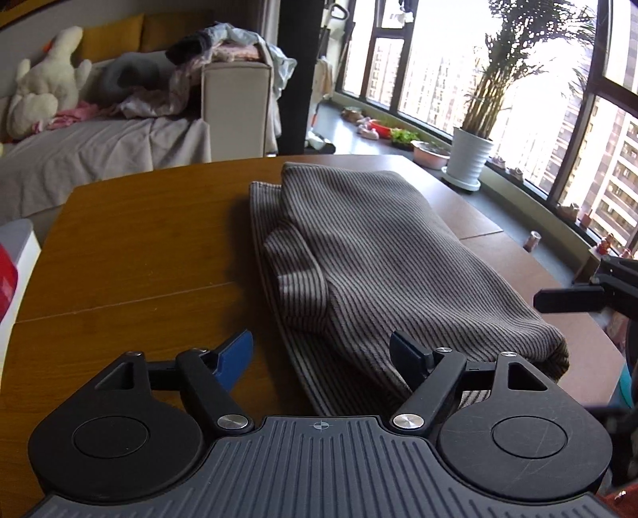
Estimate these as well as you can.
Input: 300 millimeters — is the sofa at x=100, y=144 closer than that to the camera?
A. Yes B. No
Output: B. No
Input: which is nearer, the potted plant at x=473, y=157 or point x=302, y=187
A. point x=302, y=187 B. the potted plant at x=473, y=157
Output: A. point x=302, y=187
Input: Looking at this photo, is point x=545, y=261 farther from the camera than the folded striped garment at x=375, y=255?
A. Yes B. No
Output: A. Yes
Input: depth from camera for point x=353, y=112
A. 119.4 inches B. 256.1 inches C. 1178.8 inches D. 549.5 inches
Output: A. 119.4 inches
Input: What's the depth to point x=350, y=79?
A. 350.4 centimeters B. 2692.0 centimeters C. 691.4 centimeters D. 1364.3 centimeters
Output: A. 350.4 centimeters
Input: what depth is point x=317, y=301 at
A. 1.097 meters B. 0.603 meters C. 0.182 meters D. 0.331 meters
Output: C. 0.182 meters
